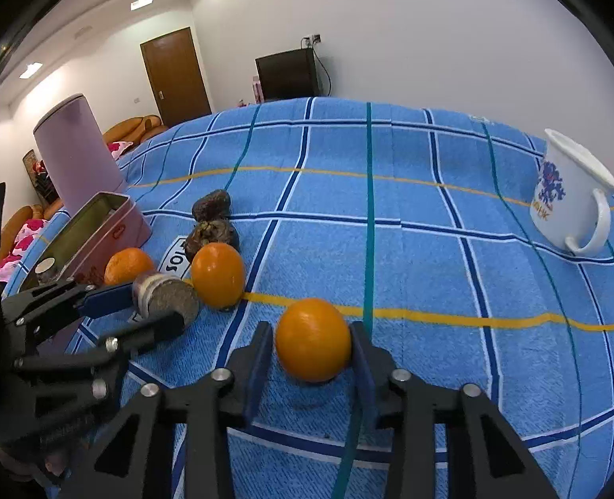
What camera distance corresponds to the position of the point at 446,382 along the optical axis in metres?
0.094

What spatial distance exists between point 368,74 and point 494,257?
4.878 ft

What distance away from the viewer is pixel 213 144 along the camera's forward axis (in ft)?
1.004

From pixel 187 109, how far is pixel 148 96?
772 millimetres

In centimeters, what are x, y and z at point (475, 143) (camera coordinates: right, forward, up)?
(19.6, 21.4, 12.9)

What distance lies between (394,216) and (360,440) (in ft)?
0.530

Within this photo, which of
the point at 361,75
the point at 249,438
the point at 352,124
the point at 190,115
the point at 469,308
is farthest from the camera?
the point at 190,115

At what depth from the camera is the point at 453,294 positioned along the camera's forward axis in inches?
5.12

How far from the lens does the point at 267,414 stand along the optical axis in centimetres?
9.8

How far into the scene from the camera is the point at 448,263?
0.484 feet

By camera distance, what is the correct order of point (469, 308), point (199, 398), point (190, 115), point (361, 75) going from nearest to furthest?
point (199, 398), point (469, 308), point (361, 75), point (190, 115)

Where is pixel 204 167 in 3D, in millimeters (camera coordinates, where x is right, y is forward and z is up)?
(-136, 292, 112)

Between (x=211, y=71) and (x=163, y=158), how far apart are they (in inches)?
148.85

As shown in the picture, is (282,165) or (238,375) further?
(282,165)

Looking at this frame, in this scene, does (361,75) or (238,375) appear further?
(361,75)

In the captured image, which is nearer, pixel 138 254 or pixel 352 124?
pixel 138 254

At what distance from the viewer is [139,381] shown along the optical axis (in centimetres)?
11.1

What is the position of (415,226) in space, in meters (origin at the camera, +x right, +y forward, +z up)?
(0.085, 0.178, 0.019)

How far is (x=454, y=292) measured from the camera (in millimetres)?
131

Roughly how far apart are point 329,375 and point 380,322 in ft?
0.150

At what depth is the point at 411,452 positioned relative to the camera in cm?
4.0

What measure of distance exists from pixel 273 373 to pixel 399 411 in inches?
2.89

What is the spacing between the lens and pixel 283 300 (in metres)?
0.146
